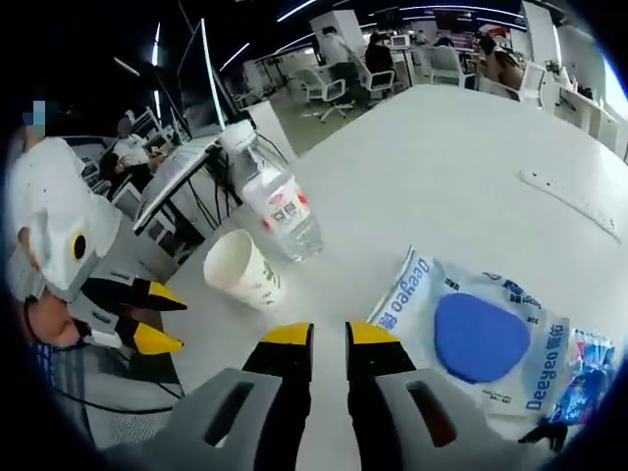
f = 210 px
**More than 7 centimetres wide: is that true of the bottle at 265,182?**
no

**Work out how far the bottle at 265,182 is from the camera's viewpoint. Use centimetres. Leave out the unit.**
17

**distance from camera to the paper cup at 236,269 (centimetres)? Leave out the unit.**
21

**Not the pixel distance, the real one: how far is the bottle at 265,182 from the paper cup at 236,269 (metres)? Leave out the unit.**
0.10

